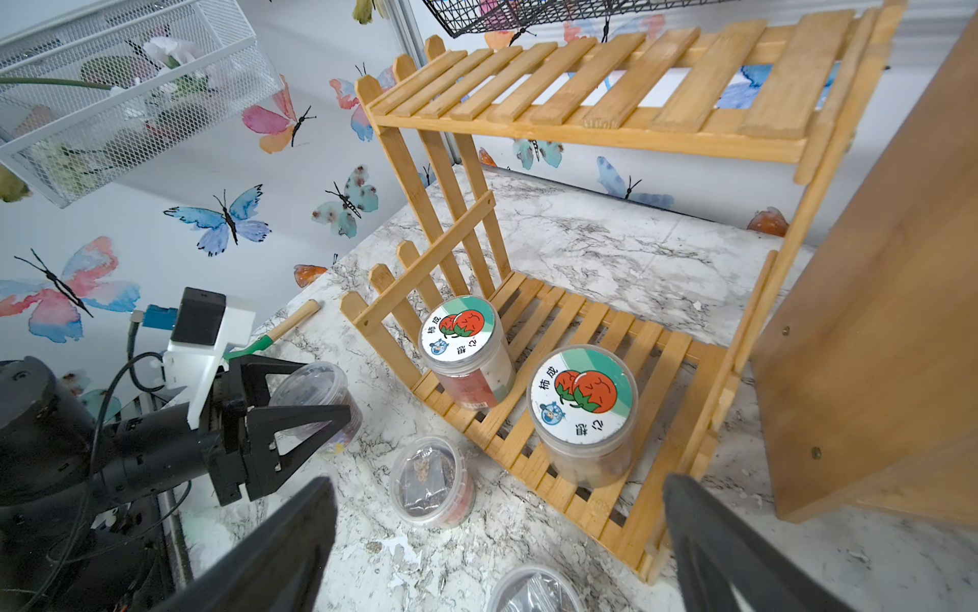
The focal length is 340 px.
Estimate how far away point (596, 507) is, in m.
0.290
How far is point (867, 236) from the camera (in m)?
0.206
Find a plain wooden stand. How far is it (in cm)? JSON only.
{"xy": [789, 132], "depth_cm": 11.9}
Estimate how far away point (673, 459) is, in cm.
29.7
